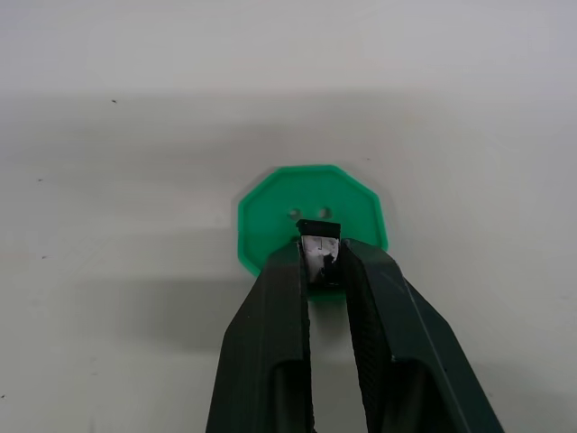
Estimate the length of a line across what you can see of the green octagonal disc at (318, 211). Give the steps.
Actual size ≈ 5.0 cm
Opposite edges: (237, 228), (379, 199)
Apparent size = √((379 - 237)² + (228 - 199)²) = 145 px
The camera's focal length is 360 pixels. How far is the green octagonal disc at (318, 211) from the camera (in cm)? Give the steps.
Depth = focal length × actual size / apparent size = 360 × 5.0 / 145 = 12.4 cm
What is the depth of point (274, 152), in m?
0.14
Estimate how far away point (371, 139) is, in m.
0.14
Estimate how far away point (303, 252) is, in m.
0.10
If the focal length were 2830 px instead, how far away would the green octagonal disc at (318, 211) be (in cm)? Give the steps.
Depth = focal length × actual size / apparent size = 2830 × 5.0 / 145 = 97.6 cm
